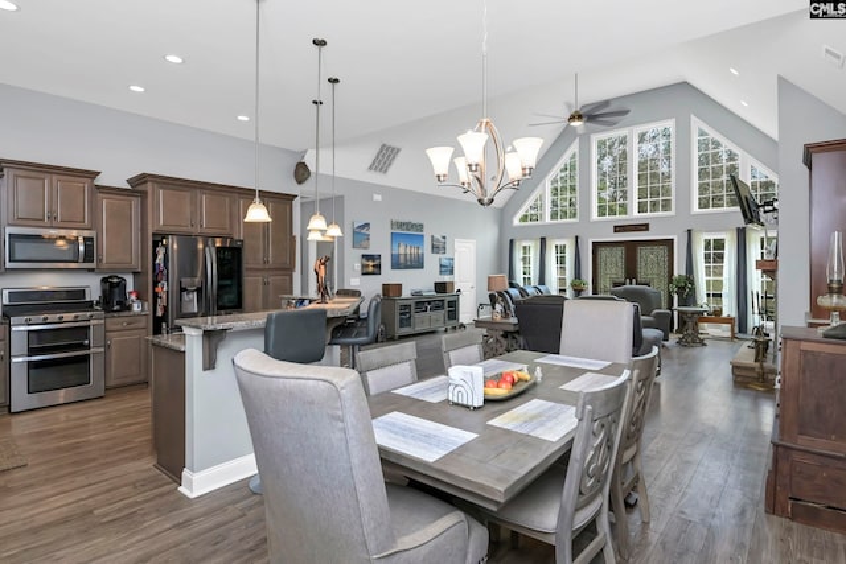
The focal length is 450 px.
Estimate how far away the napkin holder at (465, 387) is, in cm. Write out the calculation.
Endpoints: (470, 365), (470, 409)
True size ≈ 19.2 cm
Size in the image = 409 − 365 = 44 px
Depth = focal length × true size ÷ size in the image = 450 × 19.2 ÷ 44 = 196.4 cm
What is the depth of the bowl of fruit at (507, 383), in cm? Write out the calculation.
Endpoints: (483, 395), (536, 377)
True size ≈ 26.5 cm
Size in the image = √((536 − 483)² + (395 − 377)²) = 56 px
Depth = focal length × true size ÷ size in the image = 450 × 26.5 ÷ 56 = 212.9 cm
